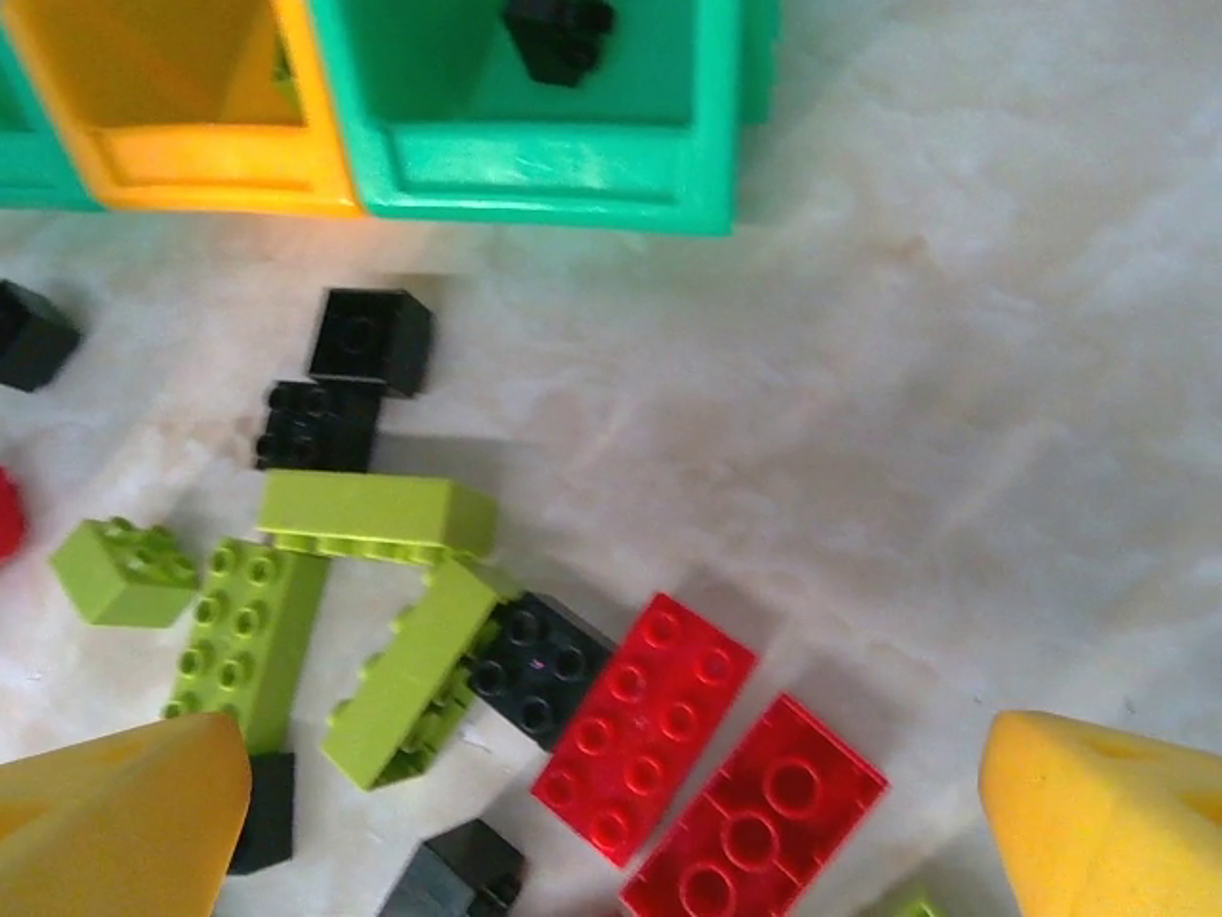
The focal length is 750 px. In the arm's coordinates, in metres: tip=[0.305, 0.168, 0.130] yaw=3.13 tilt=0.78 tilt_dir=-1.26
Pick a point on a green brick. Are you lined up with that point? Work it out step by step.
Green brick: at (388, 730)
Where the gripper would land if lowered vertically: (746, 711)
Error right in the picture: about -0.090 m
Error up in the picture: about -0.004 m
Picture right, in the arm's axes = (cos(yaw), sin(yaw)) = (cos(3.13), sin(3.13)) = (-1.000, 0.012)
Picture up, in the arm's axes = (-sin(yaw), cos(yaw)) = (-0.012, -1.000)
Move = error right * picture right + error up * picture up = -0.090 * (-1.000, 0.012) + (-0.004) * (-0.012, -1.000) = (0.090, 0.003) m
New position = tip + move = (0.305, 0.168) + (0.090, 0.003) = (0.395, 0.171) m
Distance to move = sqrt(0.090^2 + 0.003^2) = 0.090 m
Lined up (within 0.02 m)? 0.090 >= 0.02, so no
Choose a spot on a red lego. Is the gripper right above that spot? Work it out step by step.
Red lego: at (659, 698)
Where the gripper would land if lowered vertically: (746, 711)
Error right in the picture: about -0.019 m
Error up in the picture: about 0.004 m
Picture right, in the arm's axes = (cos(yaw), sin(yaw)) = (cos(3.13), sin(3.13)) = (-1.000, 0.012)
Picture up, in the arm's axes = (-sin(yaw), cos(yaw)) = (-0.012, -1.000)
Move = error right * picture right + error up * picture up = -0.019 * (-1.000, 0.012) + 0.004 * (-0.012, -1.000) = (0.019, -0.004) m
New position = tip + move = (0.305, 0.168) + (0.019, -0.004) = (0.324, 0.164) m
Distance to move = sqrt(0.019^2 + (-0.004)^2) = 0.019 m
Lined up (within 0.02 m)? 0.019 < 0.02, so yes
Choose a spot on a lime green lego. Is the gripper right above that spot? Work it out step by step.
Lime green lego: at (125, 574)
Where the gripper would land if lowered vertically: (746, 711)
Error right in the picture: about -0.190 m
Error up in the picture: about 0.042 m
Picture right, in the arm's axes = (cos(yaw), sin(yaw)) = (cos(3.13), sin(3.13)) = (-1.000, 0.012)
Picture up, in the arm's axes = (-sin(yaw), cos(yaw)) = (-0.012, -1.000)
Move = error right * picture right + error up * picture up = -0.190 * (-1.000, 0.012) + 0.042 * (-0.012, -1.000) = (0.189, -0.044) m
New position = tip + move = (0.305, 0.168) + (0.189, -0.044) = (0.494, 0.124) m
Distance to move = sqrt(0.189^2 + (-0.044)^2) = 0.194 m
Lined up (within 0.02 m)? 0.194 >= 0.02, so no
